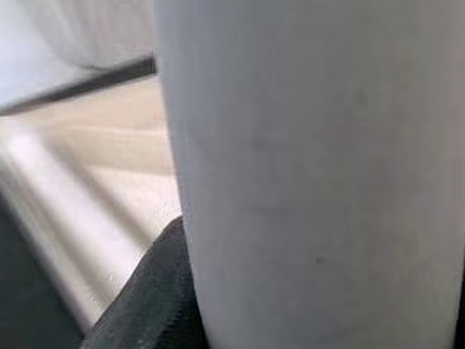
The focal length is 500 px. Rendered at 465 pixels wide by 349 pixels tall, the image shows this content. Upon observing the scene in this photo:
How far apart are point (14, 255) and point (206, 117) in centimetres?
32.1

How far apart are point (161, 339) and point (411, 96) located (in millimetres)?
40

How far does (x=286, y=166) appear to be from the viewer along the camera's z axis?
0.168 ft

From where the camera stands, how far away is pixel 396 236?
2.05 inches

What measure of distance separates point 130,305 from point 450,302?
0.040 meters

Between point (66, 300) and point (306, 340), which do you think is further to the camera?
point (66, 300)

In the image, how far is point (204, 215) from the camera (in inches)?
2.25

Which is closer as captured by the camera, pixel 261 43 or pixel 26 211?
pixel 261 43

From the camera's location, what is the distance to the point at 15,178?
34.9 cm

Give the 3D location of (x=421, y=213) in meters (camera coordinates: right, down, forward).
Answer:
(0.020, 0.004, 0.052)

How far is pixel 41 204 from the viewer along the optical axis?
309mm

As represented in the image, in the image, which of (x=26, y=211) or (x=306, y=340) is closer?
(x=306, y=340)

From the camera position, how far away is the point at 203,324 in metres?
0.066

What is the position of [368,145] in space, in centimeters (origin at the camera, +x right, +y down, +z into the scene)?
(1.4, -0.3, 5.0)

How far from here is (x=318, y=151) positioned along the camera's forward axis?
50 millimetres

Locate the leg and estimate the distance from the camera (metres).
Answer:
(322, 170), 0.050 metres

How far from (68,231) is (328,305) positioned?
0.244m

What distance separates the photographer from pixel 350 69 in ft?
0.159
